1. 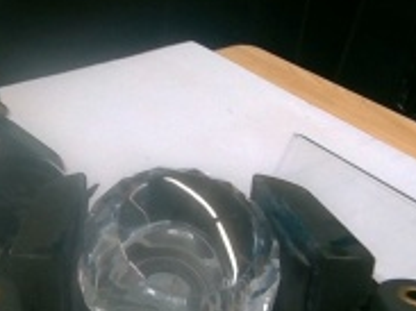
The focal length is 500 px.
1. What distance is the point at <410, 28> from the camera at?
~155.1 centimeters
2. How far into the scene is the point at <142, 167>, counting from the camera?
~41.3 centimeters
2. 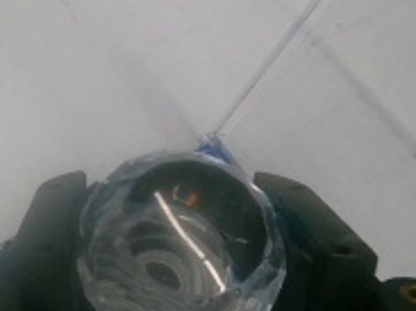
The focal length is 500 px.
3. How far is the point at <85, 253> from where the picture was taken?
~8.2 centimeters
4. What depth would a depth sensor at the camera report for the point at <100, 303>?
~7.8 centimeters
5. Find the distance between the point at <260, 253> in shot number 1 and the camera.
~8.6 centimeters
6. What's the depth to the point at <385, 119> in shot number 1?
~56.8 centimeters
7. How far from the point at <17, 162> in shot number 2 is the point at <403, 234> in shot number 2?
~13.5 centimeters
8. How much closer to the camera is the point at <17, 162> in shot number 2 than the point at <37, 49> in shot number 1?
88.6 centimeters
